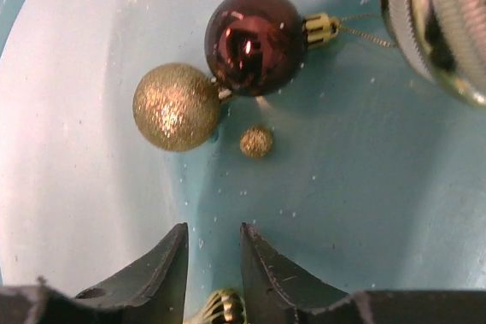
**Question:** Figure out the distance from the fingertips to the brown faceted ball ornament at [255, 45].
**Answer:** approximately 78 millimetres

